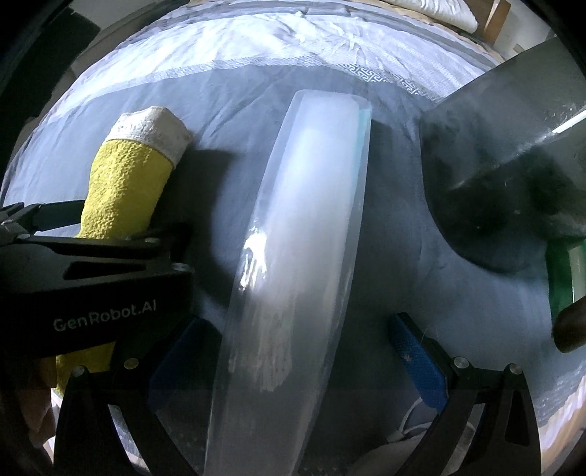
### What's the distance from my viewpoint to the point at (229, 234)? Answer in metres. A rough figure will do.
0.13 m from the camera.

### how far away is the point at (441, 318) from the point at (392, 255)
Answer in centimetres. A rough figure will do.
approx 6 cm

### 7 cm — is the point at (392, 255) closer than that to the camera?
No

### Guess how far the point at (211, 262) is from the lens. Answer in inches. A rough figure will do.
Roughly 5 in.

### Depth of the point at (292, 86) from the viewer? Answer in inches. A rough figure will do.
About 6 in from the camera.

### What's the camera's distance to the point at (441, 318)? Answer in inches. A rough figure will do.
The depth is 5 in.

